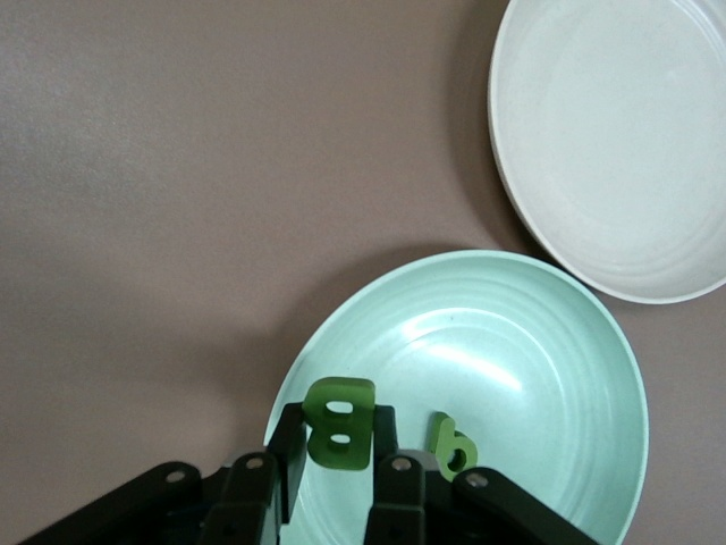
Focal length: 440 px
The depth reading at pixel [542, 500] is 24.1 cm.
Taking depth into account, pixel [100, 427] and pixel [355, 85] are 19.6 cm apart.
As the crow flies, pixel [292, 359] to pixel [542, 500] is 16.0 cm.
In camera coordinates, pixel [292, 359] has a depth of 21.1 cm.
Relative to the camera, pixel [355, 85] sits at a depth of 21.3 cm.
